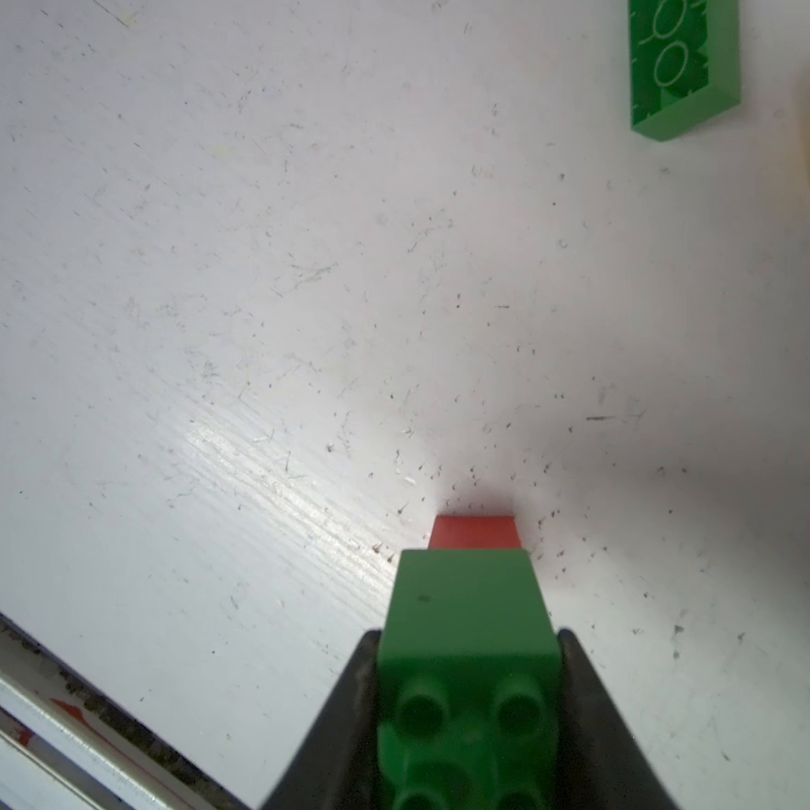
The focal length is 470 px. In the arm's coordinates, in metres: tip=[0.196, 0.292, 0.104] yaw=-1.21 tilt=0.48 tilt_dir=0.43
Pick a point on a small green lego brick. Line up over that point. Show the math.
Small green lego brick: at (683, 8)
Spot straight below the gripper: (472, 655)
Offset right in the image ≈ 0.069 m
Offset up in the image ≈ 0.175 m
Image right, in the arm's axes = (cos(yaw), sin(yaw)) = (cos(-1.21), sin(-1.21)) = (0.353, -0.936)
Image up, in the arm's axes = (-sin(yaw), cos(yaw)) = (0.936, 0.353)
Move = offset right * image right + offset up * image up = 0.069 * (0.353, -0.936) + 0.175 * (0.936, 0.353) = (0.188, -0.003) m
Goal = tip + move = (0.196, 0.292) + (0.188, -0.003) = (0.384, 0.289) m
Length of the move = sqrt(0.188^2 + (-0.003)^2) = 0.188 m
Already lined up (within 0.02 m)? 0.188 >= 0.02, so no
